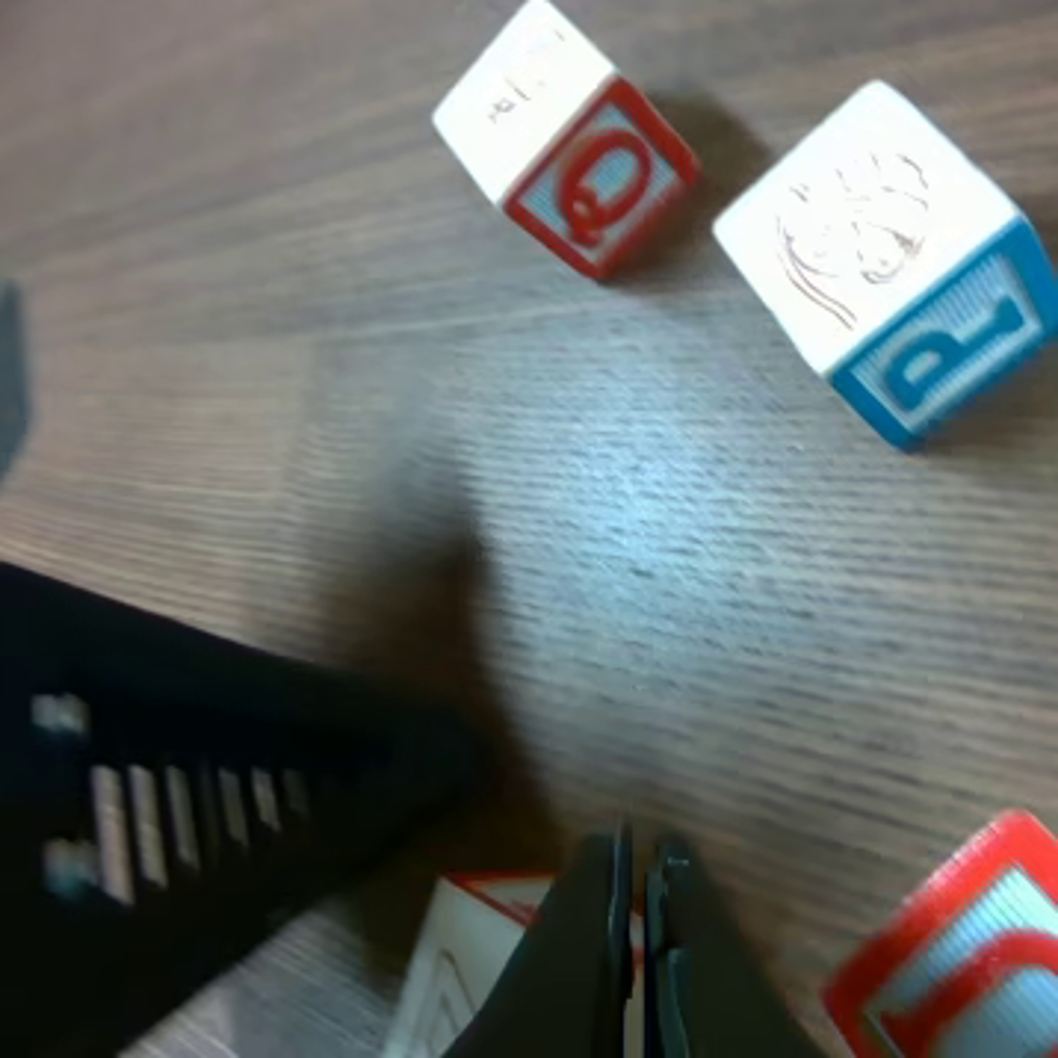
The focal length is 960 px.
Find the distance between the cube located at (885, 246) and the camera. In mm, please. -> I'd say 116 millimetres.
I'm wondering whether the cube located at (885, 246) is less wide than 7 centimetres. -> yes
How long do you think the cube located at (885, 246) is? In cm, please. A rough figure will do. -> Roughly 4 centimetres.
